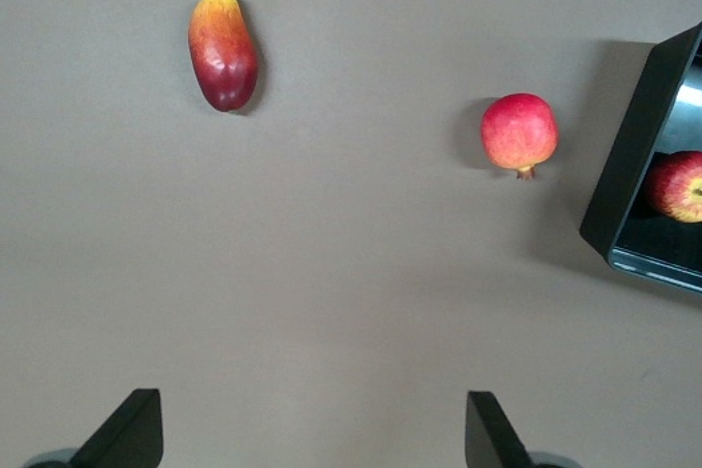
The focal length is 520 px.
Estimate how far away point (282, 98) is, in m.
0.58
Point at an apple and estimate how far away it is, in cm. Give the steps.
Position in the image: (690, 183)
Edge pixels: (688, 151), (688, 222)
Apparent size = 222 - 151 = 71 px
Real size ≈ 7.1 cm
Distance = focal length * real size / apparent size = 520 * 7.1 / 71 = 52.0 cm
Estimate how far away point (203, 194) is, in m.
0.61
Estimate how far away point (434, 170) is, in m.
0.58
